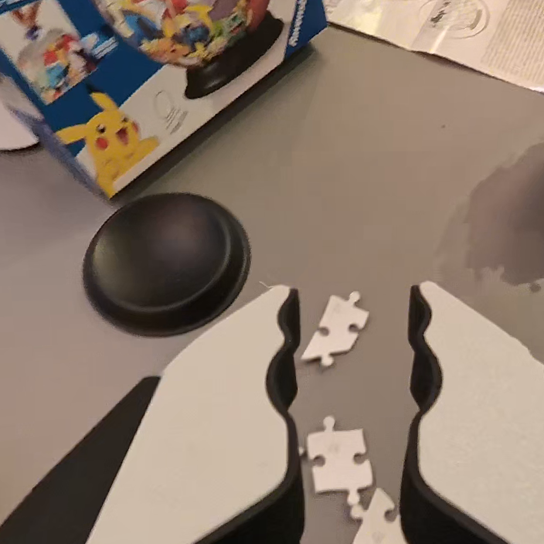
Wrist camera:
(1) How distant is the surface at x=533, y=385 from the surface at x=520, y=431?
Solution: 1.3 centimetres
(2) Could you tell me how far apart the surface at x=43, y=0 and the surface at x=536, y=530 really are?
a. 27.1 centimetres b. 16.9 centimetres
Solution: a
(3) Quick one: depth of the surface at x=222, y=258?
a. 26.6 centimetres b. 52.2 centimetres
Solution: a
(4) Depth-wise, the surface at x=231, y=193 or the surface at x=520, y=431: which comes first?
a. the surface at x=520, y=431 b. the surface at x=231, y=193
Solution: a
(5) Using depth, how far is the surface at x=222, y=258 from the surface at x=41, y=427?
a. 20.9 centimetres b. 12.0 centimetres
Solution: b
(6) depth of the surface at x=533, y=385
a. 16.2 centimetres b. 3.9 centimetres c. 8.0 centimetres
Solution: c
